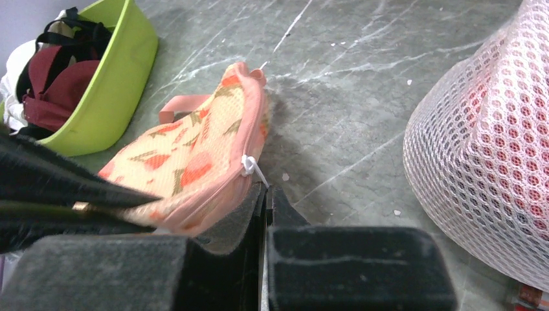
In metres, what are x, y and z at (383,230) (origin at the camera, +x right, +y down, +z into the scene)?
(0.013, 0.009, 0.034)

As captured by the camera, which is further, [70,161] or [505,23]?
[505,23]

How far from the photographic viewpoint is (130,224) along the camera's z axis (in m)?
0.130

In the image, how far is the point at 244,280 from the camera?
57 mm

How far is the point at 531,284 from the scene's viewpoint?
0.126 meters

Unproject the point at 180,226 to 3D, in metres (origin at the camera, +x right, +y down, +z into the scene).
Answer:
(-0.047, 0.034, 0.133)

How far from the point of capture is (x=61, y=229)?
10.8 cm

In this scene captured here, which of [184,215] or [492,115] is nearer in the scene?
[492,115]

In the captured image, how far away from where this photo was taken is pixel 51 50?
0.447 meters

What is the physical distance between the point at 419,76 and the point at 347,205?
0.120 meters

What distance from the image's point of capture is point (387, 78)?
0.241 m

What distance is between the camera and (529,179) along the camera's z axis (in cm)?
9.7

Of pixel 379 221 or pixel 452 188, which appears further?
pixel 379 221

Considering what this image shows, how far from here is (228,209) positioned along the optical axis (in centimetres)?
14.1

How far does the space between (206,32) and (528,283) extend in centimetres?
44.3

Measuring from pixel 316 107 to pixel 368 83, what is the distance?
50 mm

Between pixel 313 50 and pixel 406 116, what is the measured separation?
12.8 centimetres
